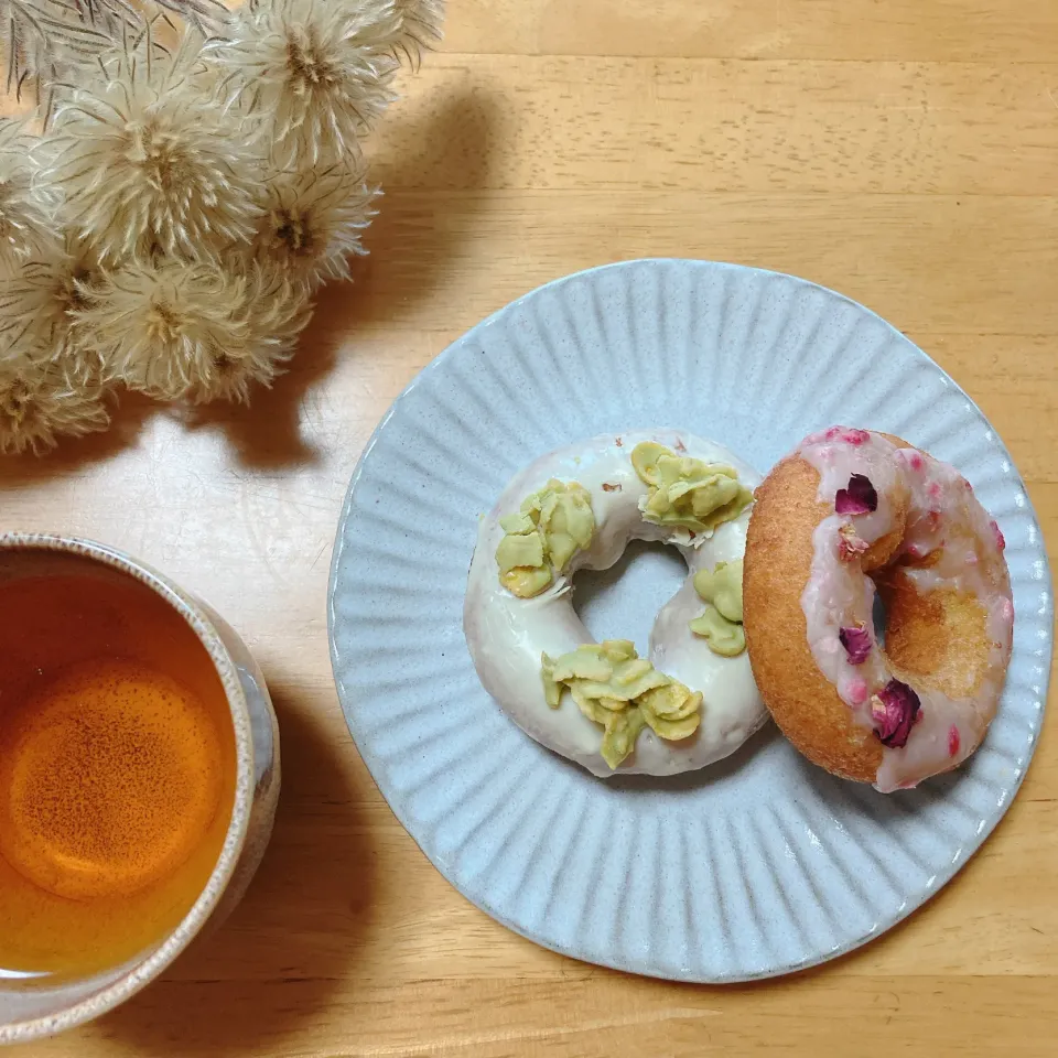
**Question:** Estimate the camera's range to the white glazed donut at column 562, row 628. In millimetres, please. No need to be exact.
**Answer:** 331

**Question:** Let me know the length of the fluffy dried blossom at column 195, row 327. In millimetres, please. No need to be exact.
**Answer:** 50

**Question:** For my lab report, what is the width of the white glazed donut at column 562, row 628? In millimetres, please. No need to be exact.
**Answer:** 78

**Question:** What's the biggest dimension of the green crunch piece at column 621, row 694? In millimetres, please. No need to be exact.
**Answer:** 39

